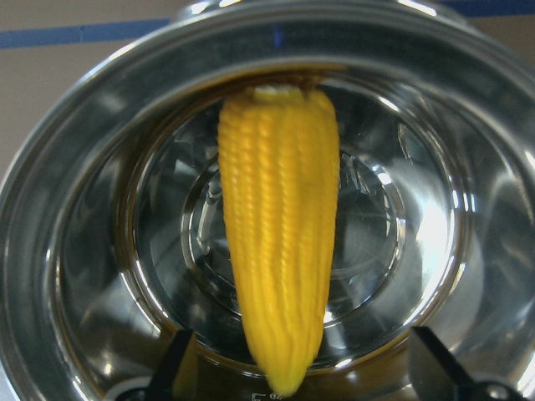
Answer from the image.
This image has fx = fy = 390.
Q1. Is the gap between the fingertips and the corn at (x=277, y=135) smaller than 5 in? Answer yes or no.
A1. yes

